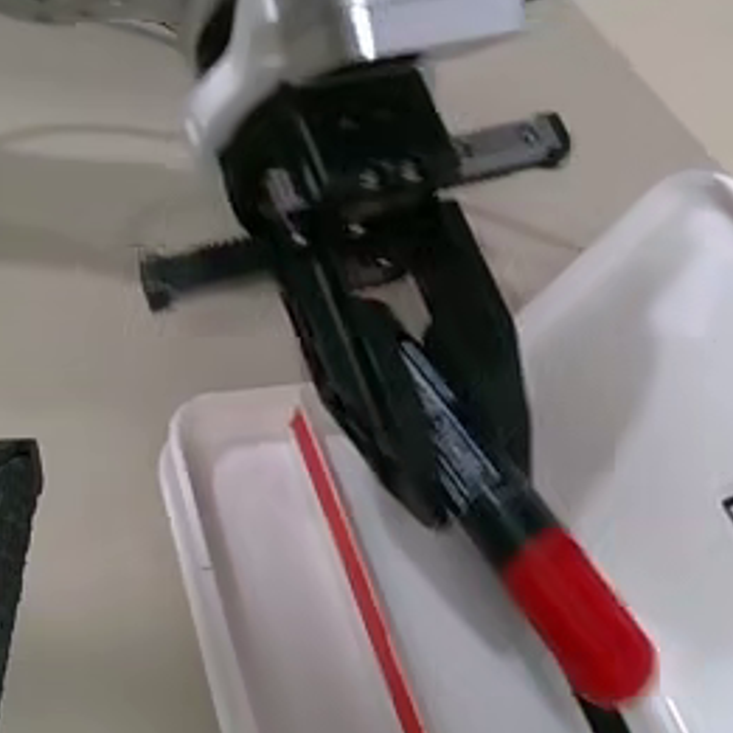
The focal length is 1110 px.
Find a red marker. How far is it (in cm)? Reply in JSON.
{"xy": [560, 591], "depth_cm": 21.8}
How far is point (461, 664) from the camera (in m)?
0.265
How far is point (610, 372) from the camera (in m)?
0.269
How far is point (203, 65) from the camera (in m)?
0.285
